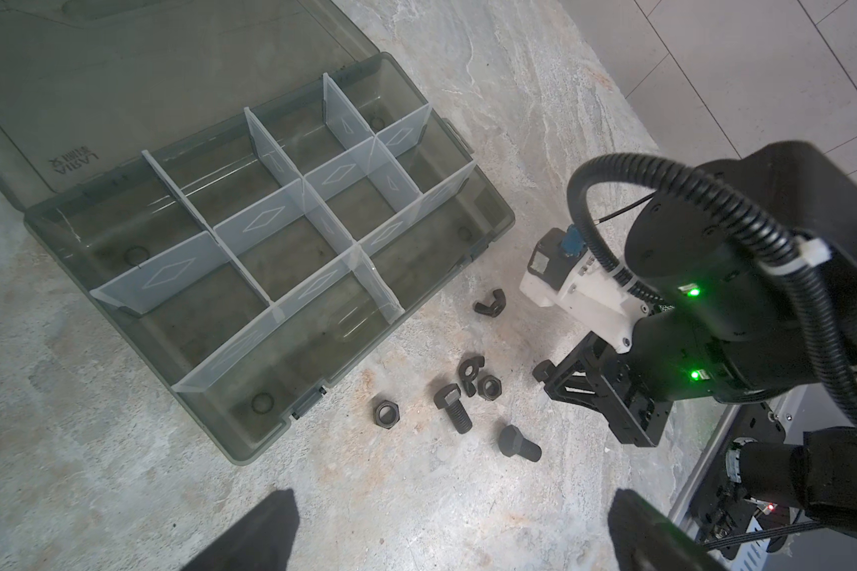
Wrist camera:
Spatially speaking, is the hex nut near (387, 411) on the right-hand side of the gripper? No.
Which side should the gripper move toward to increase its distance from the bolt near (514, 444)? Left.
